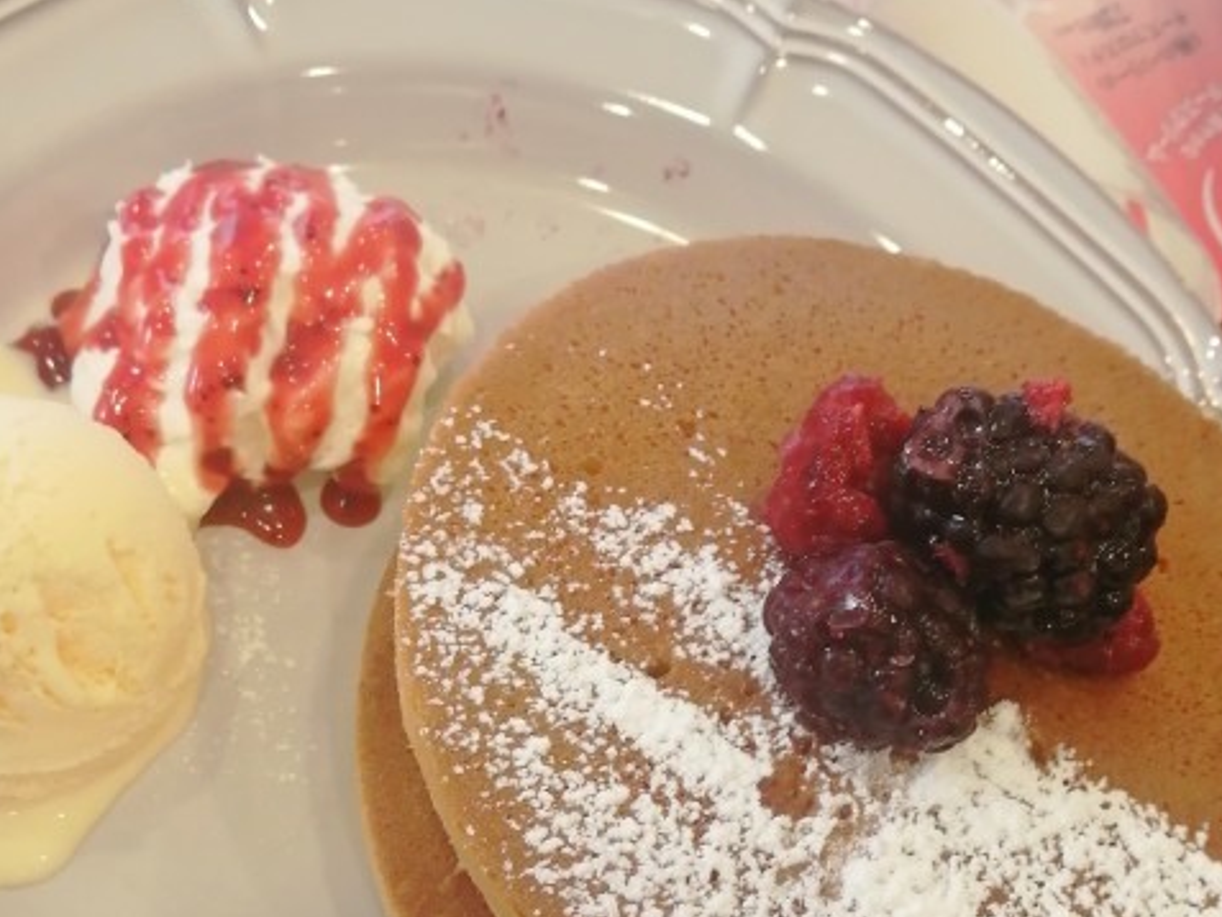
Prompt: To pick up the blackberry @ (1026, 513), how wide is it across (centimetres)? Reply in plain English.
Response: Around 2.3 cm, I'd say.

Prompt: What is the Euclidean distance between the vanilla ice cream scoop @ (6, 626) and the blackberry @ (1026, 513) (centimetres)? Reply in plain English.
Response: About 11.8 cm, straight-line.

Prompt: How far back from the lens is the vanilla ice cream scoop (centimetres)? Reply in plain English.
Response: Looks like 28.6 cm.

